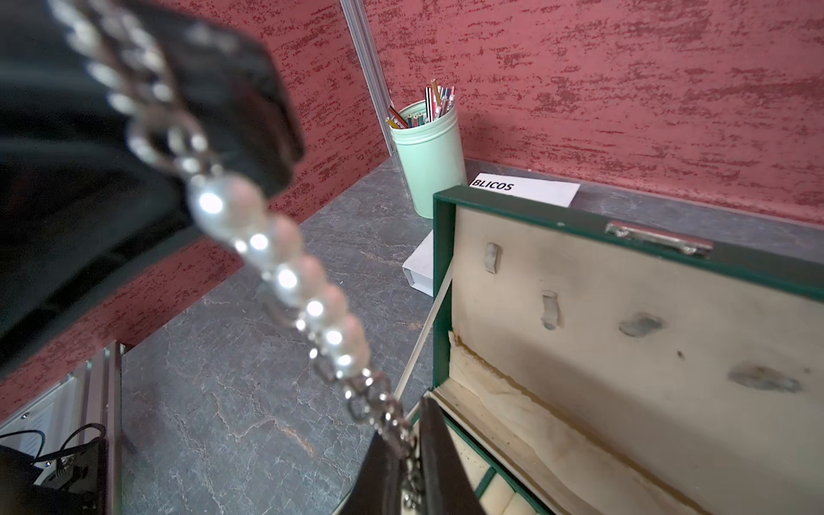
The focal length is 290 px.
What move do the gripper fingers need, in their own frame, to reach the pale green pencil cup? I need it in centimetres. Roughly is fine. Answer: Move the gripper 3 centimeters right, 2 centimeters up and 39 centimeters forward.
